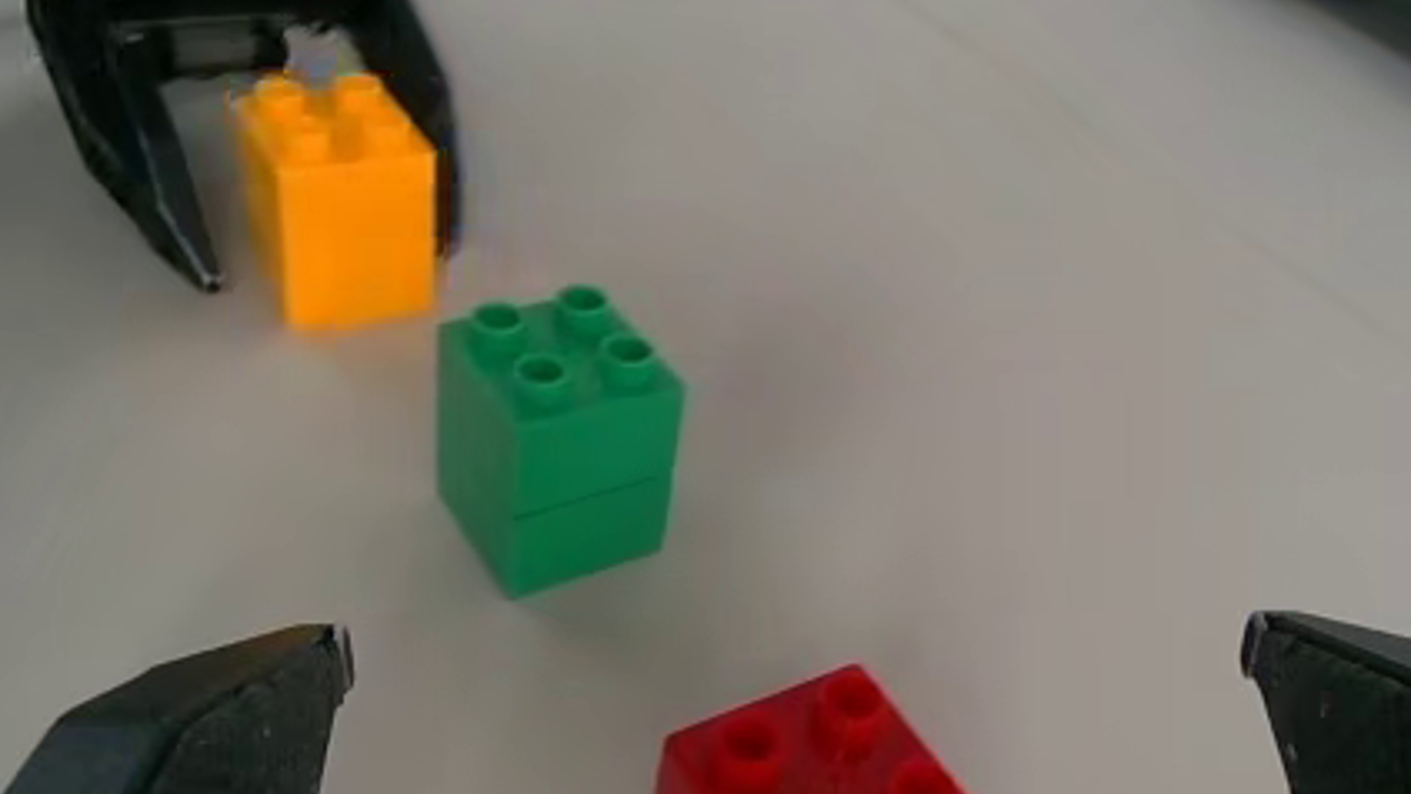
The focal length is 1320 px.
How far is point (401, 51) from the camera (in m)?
0.302
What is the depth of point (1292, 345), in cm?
32.9
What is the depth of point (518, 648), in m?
0.220
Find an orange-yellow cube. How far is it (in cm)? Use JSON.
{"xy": [338, 165], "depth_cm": 24.9}
